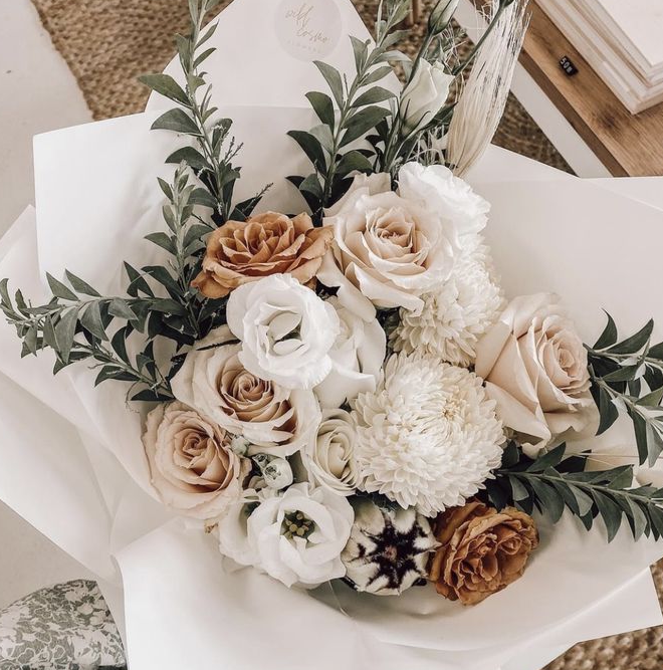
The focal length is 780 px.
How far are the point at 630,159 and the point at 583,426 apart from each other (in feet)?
1.73

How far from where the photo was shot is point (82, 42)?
1.61 m

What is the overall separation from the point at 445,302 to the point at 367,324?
54 mm

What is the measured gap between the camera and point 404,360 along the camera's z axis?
52 centimetres

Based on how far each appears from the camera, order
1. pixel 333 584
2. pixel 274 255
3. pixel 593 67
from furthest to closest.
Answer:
pixel 593 67 > pixel 333 584 > pixel 274 255

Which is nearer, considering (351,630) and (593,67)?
(351,630)

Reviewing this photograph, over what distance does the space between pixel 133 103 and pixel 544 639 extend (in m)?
1.32

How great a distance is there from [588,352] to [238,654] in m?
0.32

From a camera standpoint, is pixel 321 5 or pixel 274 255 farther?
pixel 321 5

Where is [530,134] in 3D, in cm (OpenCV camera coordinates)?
(38, -38, 148)

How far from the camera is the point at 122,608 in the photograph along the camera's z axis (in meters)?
0.61

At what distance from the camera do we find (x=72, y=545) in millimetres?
578

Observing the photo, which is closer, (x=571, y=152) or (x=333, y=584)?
(x=333, y=584)

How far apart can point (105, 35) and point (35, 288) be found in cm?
122

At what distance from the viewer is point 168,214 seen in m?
0.51

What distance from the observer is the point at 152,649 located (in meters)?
0.52

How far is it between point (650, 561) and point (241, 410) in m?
0.28

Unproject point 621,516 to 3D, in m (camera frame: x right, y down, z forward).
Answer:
(0.19, 0.12, 0.51)

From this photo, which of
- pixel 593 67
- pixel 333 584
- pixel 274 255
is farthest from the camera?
pixel 593 67

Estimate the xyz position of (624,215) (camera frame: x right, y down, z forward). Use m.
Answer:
(0.21, -0.09, 0.56)

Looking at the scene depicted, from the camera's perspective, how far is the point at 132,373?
20.9 inches

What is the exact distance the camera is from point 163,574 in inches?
21.9

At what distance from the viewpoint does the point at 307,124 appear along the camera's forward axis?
581mm
